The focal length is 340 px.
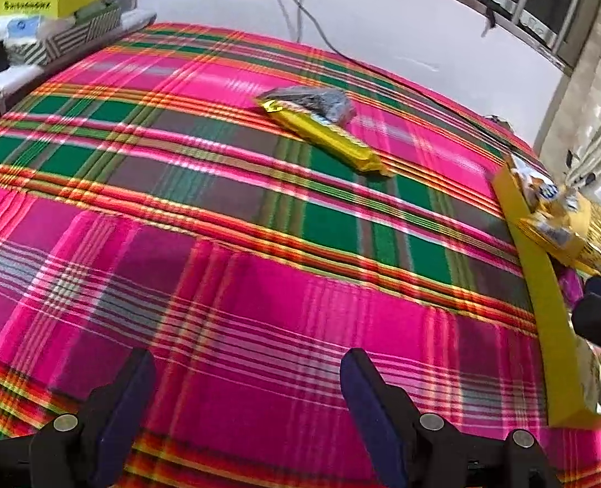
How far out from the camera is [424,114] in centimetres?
43.9

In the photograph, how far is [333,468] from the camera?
0.124 metres

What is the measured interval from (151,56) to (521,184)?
446mm

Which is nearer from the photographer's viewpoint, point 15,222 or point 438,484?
point 438,484

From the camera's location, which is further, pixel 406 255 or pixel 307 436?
pixel 406 255

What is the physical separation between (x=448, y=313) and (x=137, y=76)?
361 mm

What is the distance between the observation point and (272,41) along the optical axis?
49.7cm

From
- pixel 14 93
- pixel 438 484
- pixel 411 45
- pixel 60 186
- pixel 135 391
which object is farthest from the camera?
pixel 411 45

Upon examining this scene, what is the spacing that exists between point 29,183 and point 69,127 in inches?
2.96

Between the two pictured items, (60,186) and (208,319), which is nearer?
(208,319)

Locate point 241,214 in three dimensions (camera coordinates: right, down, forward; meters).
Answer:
(-0.036, -0.018, 0.204)

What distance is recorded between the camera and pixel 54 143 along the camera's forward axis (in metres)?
0.205

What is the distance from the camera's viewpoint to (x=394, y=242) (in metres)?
0.228

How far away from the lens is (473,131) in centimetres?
47.5

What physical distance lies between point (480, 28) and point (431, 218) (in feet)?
2.087

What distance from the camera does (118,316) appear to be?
141mm

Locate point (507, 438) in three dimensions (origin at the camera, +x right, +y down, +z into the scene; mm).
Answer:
(58, 49, 67)

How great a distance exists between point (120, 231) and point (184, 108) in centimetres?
15.3

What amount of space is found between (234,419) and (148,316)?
0.063m

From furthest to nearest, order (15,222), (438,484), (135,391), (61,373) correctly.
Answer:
(15,222) → (61,373) → (135,391) → (438,484)

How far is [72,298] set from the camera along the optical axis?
138 mm

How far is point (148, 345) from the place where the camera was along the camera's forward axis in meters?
0.137

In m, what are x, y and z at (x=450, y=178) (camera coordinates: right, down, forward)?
(0.156, -0.068, 0.323)
